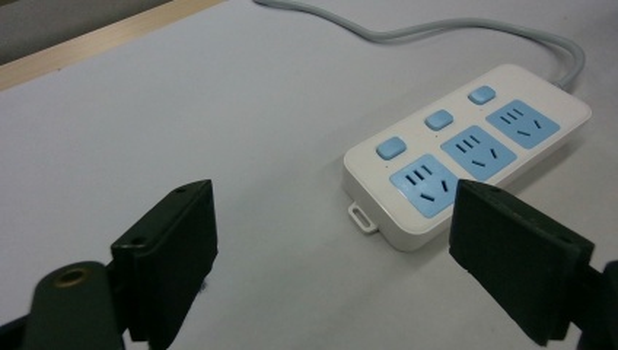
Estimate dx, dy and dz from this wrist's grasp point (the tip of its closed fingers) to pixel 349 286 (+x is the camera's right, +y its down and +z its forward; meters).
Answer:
(0.014, 0.057, 0.070)

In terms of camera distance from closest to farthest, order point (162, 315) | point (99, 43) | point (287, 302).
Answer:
point (162, 315), point (287, 302), point (99, 43)

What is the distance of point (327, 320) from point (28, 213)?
227 mm

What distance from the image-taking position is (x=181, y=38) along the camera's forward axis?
34.2cm

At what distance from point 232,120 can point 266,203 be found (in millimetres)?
89

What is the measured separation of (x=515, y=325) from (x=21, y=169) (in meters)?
0.361

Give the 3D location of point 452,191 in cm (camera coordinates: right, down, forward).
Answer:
(8.4, 1.0, 18.6)

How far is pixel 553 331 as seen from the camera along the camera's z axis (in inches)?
2.69

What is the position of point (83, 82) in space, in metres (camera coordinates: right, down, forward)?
(-0.223, -0.092, 0.310)

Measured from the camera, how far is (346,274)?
0.188m

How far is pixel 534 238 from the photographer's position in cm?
7.0

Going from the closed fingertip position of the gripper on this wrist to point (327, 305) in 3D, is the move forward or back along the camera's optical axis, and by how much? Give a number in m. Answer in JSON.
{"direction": "forward", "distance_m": 0.065}

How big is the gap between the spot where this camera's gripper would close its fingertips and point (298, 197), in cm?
10.9

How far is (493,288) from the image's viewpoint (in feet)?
0.272

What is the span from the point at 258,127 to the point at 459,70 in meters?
0.188

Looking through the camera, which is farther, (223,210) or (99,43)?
(99,43)

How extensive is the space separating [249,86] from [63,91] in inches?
7.28

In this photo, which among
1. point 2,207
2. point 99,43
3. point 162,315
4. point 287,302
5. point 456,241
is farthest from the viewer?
point 99,43

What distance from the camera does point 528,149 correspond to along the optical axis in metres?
0.197

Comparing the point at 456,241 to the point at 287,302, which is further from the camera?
the point at 287,302

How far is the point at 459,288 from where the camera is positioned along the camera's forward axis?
0.179m

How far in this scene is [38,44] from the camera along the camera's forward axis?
1.312ft

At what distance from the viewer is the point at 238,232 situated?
8.19 inches

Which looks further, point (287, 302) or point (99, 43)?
point (99, 43)

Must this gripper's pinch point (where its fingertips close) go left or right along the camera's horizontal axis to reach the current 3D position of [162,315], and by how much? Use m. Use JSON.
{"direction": "left", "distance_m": 0.042}

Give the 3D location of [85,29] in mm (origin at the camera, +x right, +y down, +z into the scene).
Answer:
(-297, -193, 416)

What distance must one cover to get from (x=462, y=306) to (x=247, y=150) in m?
0.178
